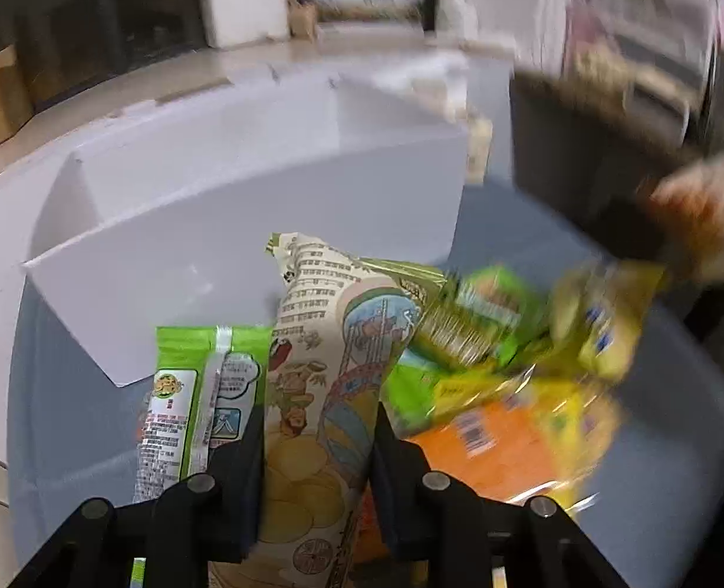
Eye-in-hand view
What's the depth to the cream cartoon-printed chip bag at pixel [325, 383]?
9.5 centimetres
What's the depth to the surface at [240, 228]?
18.4 centimetres
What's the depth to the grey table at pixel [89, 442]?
17.7 centimetres
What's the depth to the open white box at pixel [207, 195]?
16.2 centimetres
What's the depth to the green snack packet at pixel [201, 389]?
17.2 centimetres
